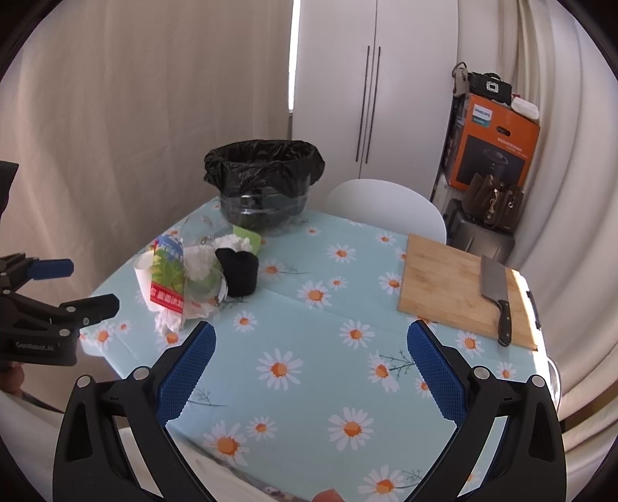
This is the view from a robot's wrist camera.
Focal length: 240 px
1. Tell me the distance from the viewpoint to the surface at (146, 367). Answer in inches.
2.6in
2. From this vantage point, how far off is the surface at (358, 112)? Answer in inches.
48.4in
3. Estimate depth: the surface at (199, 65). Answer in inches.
23.9in
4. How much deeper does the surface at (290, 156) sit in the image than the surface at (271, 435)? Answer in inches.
14.6in
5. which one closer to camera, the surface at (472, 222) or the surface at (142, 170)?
The surface at (142, 170)
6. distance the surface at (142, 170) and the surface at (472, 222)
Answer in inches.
52.3in
